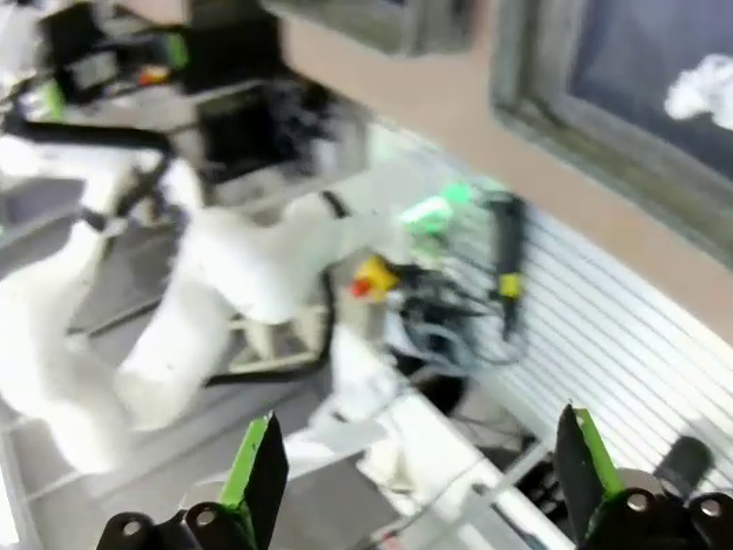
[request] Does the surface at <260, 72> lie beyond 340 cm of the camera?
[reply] no
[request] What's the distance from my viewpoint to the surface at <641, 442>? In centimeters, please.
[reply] 67.5
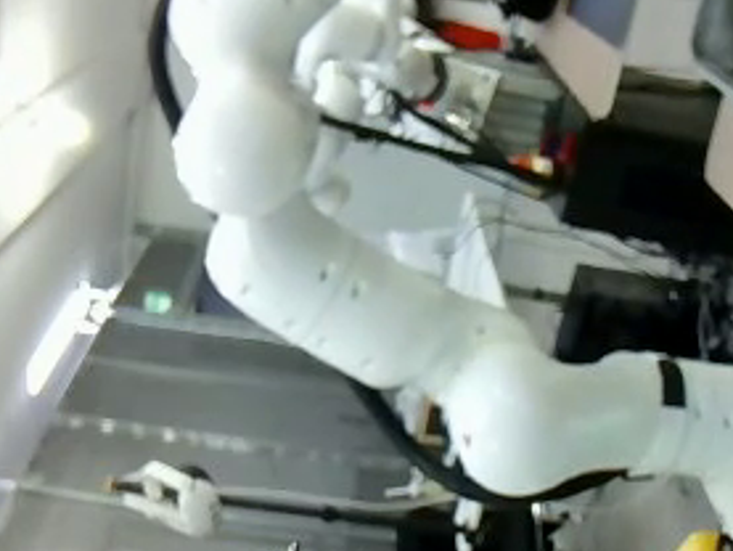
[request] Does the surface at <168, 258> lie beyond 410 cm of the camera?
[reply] yes
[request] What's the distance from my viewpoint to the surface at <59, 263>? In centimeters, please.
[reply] 471.2
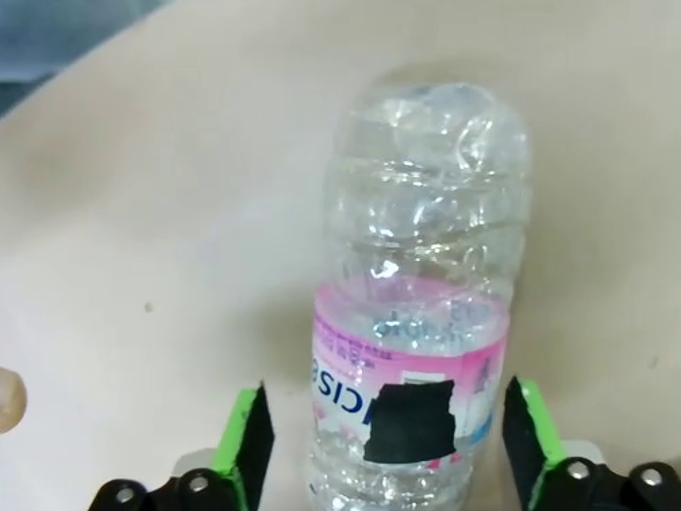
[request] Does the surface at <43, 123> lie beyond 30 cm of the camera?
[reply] no
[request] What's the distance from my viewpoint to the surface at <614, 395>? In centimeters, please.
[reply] 16.1
